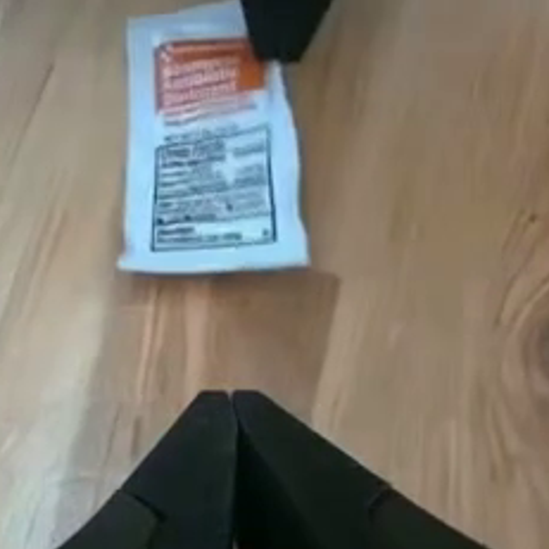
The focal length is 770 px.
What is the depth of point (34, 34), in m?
0.160
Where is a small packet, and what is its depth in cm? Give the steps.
Pixel: (215, 172)
Endpoints: (129, 136), (295, 136)
Apparent span = 295 − 129 = 166 px
Real span ≈ 3.1 cm
Distance from the camera = focal length × real span / apparent span = 770 × 3.1 / 166 = 14.4 cm
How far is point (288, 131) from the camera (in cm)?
14.2
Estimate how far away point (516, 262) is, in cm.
12.7
